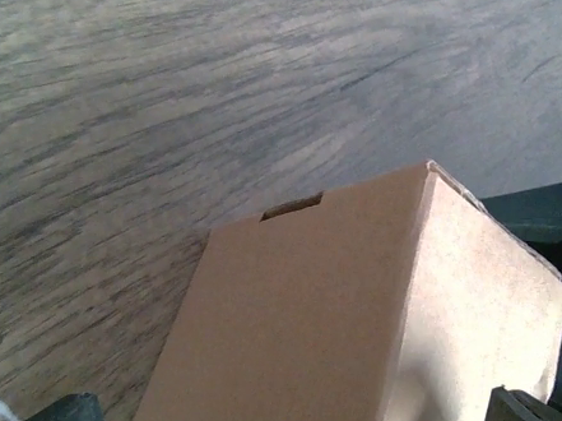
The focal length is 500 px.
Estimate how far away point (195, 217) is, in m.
0.18
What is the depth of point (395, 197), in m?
0.11
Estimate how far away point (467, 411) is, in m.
0.10
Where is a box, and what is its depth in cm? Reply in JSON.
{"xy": [353, 322], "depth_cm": 10.0}
